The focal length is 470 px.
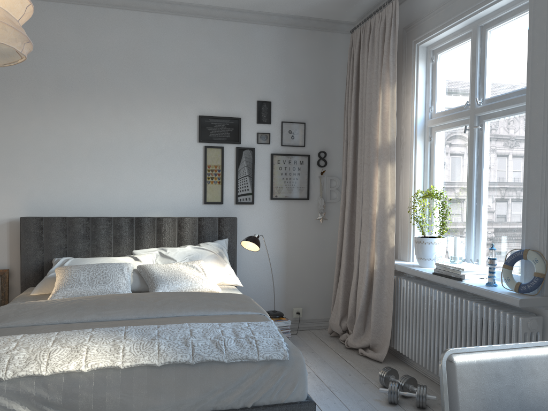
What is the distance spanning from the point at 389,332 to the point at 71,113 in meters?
3.02

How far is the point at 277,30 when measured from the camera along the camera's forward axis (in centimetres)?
424

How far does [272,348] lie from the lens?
6.88ft

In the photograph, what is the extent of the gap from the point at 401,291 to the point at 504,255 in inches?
32.2

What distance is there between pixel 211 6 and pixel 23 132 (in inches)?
72.2

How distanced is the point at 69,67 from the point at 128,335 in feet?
8.62

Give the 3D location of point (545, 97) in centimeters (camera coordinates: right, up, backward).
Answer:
(134, 58, -235)

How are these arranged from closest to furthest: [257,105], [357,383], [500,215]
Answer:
[500,215], [357,383], [257,105]

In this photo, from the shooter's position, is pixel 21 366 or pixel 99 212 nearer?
pixel 21 366

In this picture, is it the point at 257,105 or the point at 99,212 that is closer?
the point at 99,212

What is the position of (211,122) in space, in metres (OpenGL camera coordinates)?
(-0.54, 0.80, -4.11)

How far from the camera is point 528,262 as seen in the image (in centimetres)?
245

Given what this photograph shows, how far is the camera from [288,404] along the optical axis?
2.08 meters

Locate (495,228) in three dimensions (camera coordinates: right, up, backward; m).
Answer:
(1.35, -0.09, -2.88)

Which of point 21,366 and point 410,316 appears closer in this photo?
point 21,366

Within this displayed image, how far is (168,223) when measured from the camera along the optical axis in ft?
12.8

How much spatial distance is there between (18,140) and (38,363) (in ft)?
8.11

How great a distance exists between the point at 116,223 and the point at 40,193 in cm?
65

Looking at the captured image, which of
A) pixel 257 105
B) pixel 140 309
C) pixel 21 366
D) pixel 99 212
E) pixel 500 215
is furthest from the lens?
pixel 257 105

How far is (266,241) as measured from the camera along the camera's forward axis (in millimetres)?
4290

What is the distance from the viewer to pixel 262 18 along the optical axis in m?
4.13

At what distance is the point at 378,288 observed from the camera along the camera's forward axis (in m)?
3.54

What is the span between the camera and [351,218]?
3.97 meters
